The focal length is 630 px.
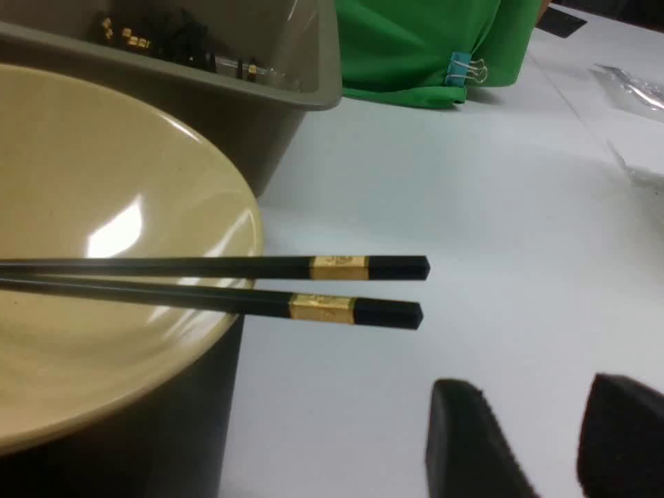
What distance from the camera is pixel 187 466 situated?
24.1 cm

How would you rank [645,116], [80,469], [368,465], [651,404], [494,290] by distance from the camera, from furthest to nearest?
1. [645,116]
2. [494,290]
3. [368,465]
4. [80,469]
5. [651,404]

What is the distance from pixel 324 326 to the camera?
341 mm

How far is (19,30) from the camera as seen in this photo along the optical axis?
1.067 feet

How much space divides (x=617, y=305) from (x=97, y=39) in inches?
17.93

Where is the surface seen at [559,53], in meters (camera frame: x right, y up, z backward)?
(0.332, 0.286, -0.943)

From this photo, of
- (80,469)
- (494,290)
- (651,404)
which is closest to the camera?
(651,404)

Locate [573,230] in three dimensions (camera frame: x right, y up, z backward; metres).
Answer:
(0.189, 0.014, -0.503)

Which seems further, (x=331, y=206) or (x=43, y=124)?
(x=331, y=206)

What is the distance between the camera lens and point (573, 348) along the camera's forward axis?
14.98 inches

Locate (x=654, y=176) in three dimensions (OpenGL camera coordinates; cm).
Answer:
(31.7, 7.2, -63.7)

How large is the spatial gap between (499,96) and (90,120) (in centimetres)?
52.9

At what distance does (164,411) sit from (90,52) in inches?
7.58

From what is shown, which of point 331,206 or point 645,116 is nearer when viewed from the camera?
point 331,206

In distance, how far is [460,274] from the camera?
1.359ft

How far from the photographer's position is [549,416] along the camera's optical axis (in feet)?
1.076

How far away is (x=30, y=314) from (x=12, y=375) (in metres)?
0.036

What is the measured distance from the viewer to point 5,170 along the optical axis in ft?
0.977

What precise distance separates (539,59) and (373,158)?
48.7cm

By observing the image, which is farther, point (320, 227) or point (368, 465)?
point (320, 227)

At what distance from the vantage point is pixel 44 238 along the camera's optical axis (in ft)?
0.978

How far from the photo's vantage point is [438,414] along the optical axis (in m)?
0.097

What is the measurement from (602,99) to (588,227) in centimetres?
36.4
